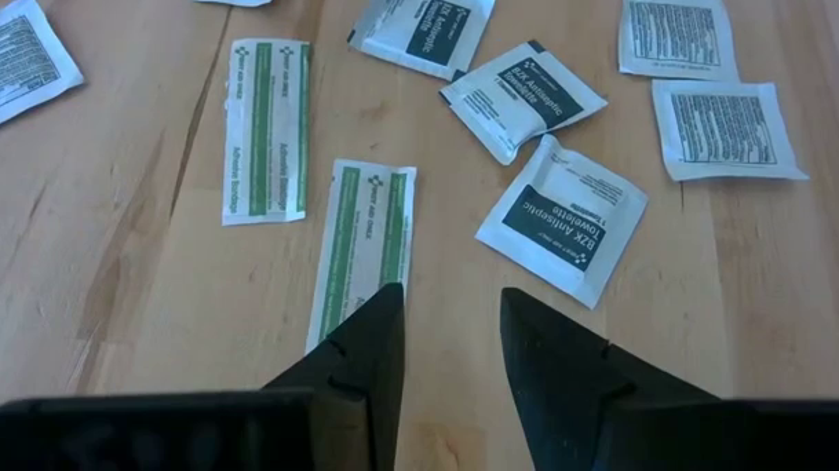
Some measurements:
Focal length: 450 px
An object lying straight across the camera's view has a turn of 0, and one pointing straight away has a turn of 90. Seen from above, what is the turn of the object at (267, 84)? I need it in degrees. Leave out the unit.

87

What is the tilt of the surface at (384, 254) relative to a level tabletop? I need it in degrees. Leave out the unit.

0

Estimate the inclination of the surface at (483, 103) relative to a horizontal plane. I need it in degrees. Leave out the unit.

2

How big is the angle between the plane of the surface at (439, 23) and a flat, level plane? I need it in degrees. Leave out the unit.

1

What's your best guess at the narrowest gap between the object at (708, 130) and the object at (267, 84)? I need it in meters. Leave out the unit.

0.151

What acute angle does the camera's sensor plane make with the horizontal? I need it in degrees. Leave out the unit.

18

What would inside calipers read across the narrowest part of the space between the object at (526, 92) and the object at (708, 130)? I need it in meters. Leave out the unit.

0.023

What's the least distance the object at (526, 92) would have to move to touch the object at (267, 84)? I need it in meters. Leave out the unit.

0.059

